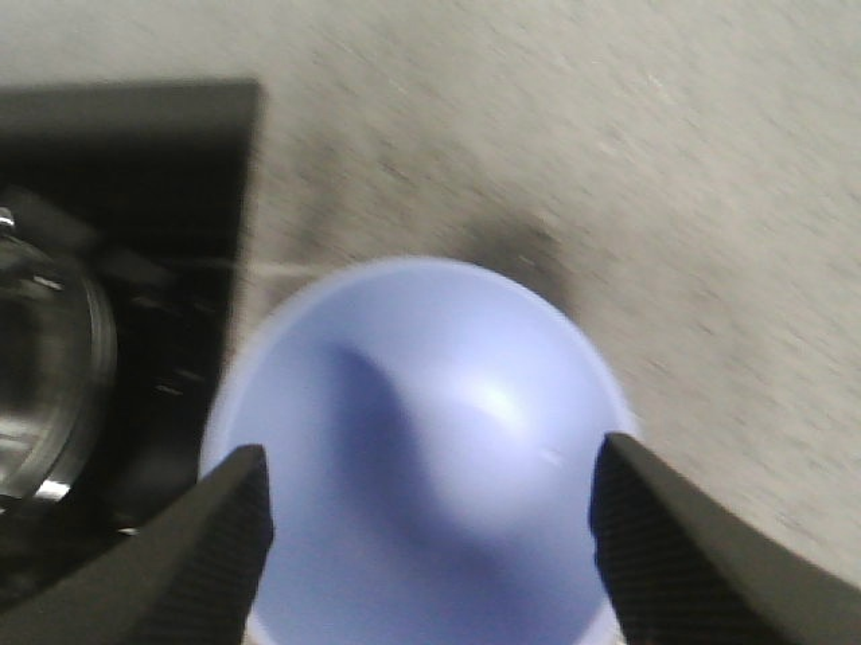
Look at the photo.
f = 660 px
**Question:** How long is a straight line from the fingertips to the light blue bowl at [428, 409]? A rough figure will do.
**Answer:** 17 centimetres.

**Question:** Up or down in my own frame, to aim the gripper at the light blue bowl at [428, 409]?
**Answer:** Down.

